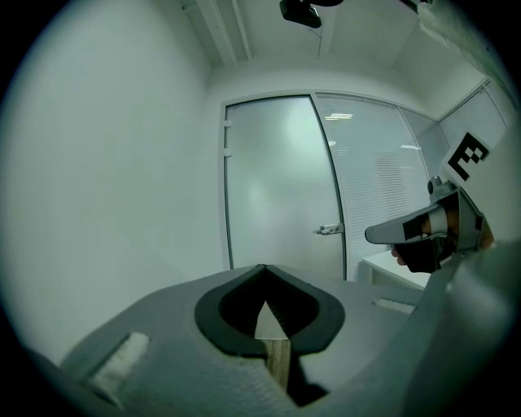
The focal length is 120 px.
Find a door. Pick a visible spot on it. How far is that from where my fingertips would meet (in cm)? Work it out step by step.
Where the fingertips would meet: pixel (269, 262), depth: about 11.0 cm
Door: pixel (277, 187), depth: about 90.4 cm
Forward = object depth - fingertip depth = 90.4 - 11.0 = 79.4 cm
Right of the fingertips: about 11.2 cm
Down from the fingertips: about -19.2 cm
Total distance = sqrt(forward^2 + right^2 + down^2) = sqrt(79.4^2 + 11.2^2 + (-19.2)^2) = 82.5 cm
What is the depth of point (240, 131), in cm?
101.7
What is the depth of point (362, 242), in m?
0.75
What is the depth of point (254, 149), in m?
0.97
